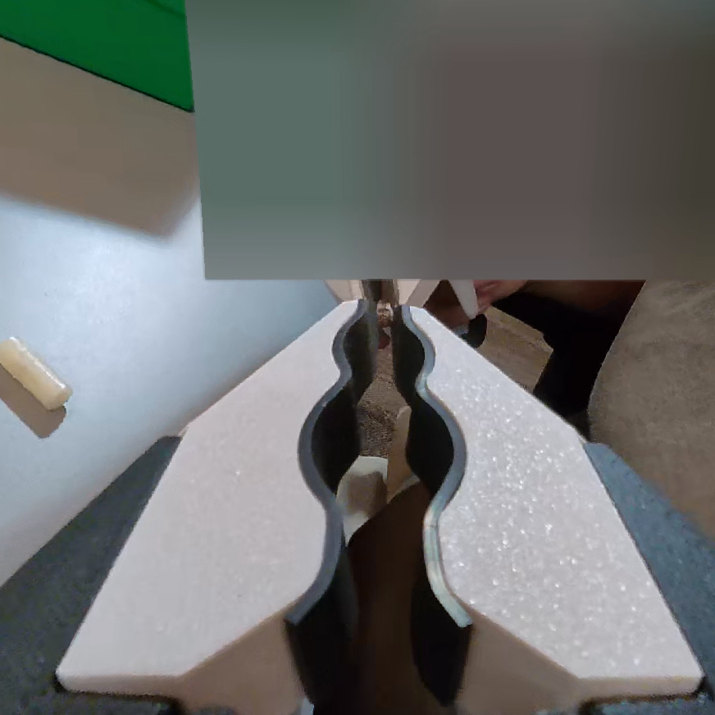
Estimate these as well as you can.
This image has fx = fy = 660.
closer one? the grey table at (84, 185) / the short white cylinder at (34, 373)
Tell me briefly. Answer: The short white cylinder, by the look of it.
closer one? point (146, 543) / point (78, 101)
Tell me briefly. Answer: Point (146, 543), by the look of it.
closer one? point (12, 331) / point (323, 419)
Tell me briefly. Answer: Point (323, 419), by the look of it.
